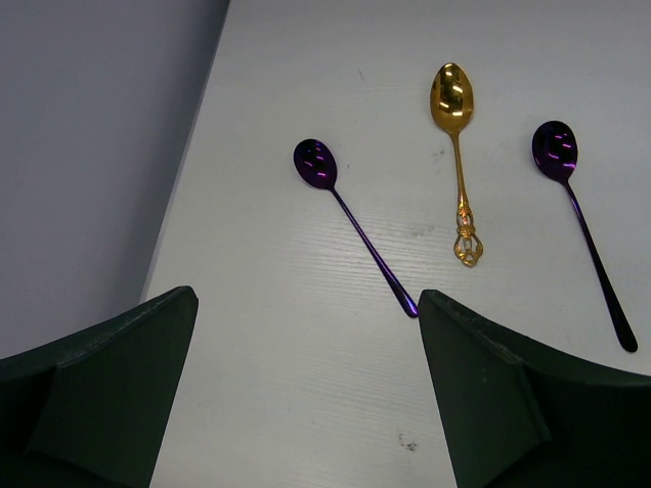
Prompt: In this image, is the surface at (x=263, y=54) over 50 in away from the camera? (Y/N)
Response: N

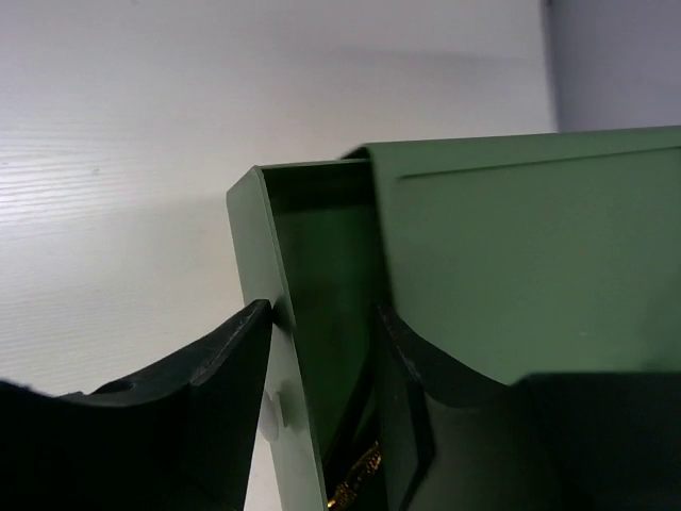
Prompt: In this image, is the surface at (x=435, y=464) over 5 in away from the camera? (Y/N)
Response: N

